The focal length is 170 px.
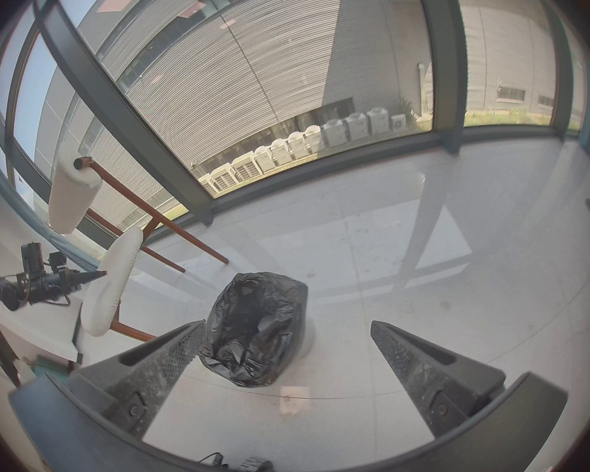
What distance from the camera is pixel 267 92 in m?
0.636

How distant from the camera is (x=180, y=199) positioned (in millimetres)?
881

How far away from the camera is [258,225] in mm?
866

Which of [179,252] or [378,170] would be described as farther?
[179,252]

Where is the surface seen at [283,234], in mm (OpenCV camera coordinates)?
(-50, -8, 770)

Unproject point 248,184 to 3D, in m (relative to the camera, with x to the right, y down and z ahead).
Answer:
(-0.286, -0.314, 1.029)

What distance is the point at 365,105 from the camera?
26.41 inches

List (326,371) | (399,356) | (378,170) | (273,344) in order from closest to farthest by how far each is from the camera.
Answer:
(399,356) → (273,344) → (326,371) → (378,170)

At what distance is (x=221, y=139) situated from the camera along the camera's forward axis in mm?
801

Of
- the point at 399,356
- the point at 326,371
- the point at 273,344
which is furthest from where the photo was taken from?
the point at 326,371

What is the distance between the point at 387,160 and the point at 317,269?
2.101 ft

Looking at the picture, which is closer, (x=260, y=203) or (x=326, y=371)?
(x=326, y=371)

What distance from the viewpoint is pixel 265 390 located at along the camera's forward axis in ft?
1.437

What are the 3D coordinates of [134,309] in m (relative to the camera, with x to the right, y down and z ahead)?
(-1.191, 0.544, 0.938)

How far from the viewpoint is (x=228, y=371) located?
284mm

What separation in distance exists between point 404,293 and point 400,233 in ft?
0.705

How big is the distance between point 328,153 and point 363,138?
20.0 centimetres

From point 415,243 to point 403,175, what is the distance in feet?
1.140

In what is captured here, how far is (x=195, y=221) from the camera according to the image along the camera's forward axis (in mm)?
1170

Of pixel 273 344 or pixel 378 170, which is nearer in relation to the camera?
pixel 273 344

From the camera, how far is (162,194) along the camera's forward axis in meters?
1.016

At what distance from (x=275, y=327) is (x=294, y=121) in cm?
84.2

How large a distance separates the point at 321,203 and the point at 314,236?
177mm
